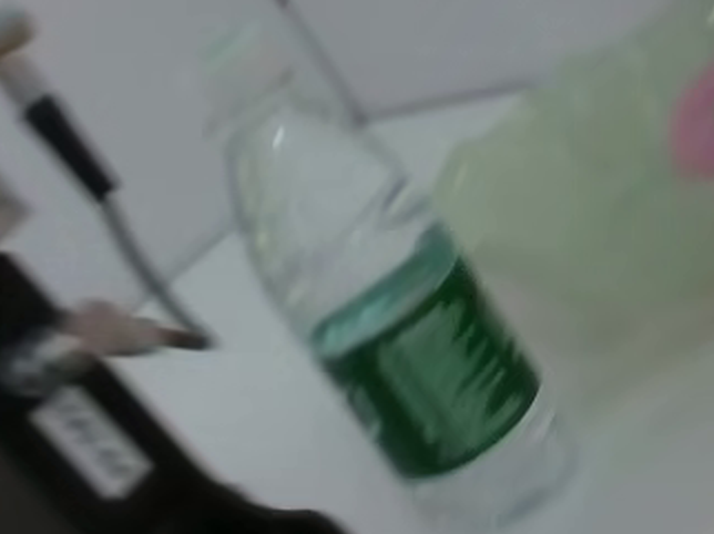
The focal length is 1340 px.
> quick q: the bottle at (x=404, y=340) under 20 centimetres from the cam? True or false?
false
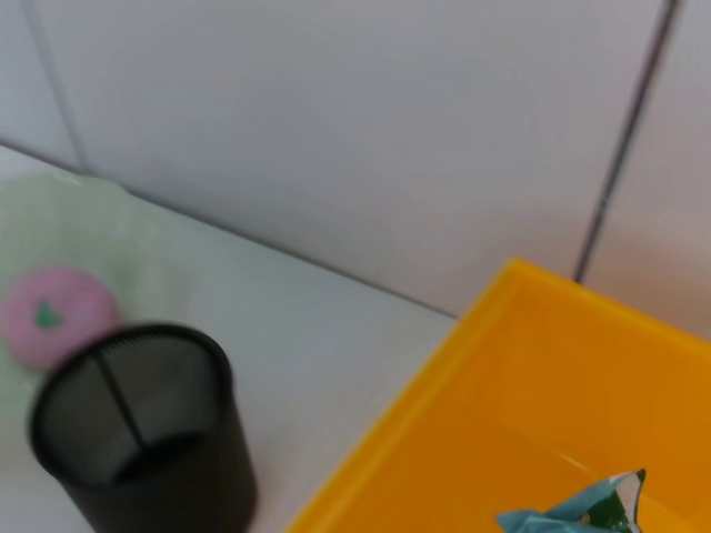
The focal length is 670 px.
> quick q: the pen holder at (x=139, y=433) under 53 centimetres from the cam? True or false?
true
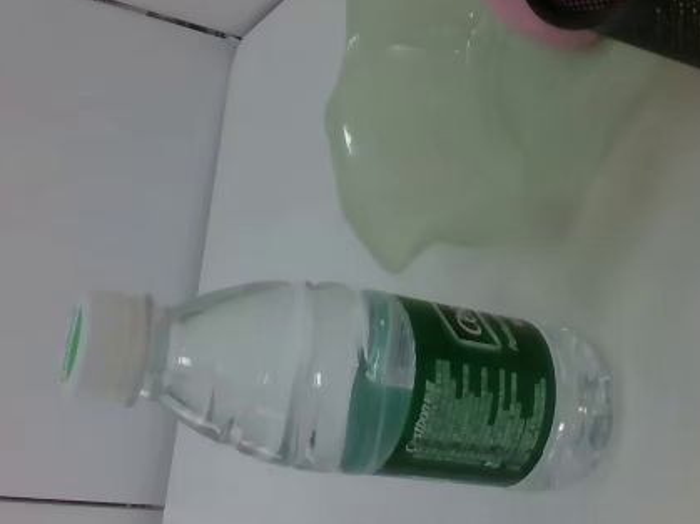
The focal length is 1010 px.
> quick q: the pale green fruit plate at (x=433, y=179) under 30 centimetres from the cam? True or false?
false
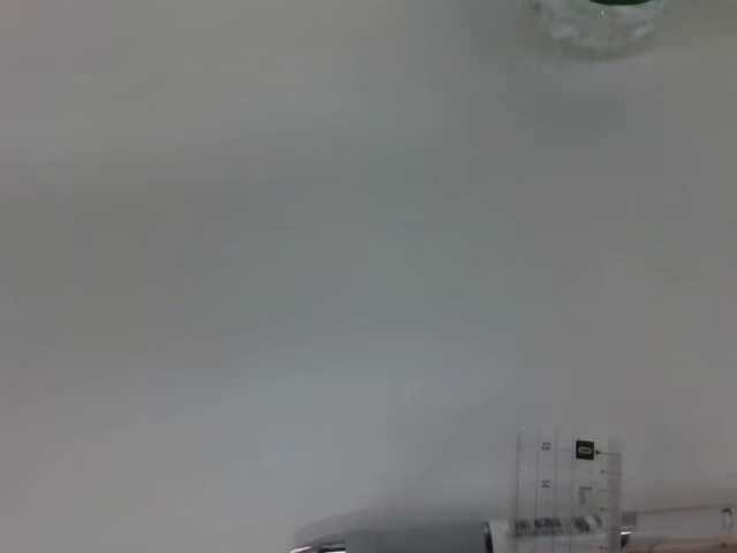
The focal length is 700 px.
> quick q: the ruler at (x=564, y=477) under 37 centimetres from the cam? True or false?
true
